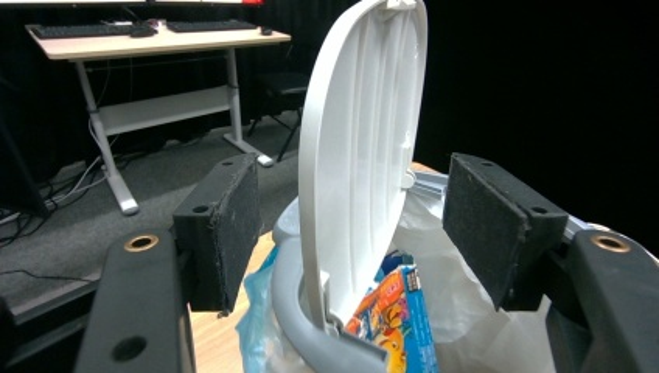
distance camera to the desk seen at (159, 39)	1.40 metres
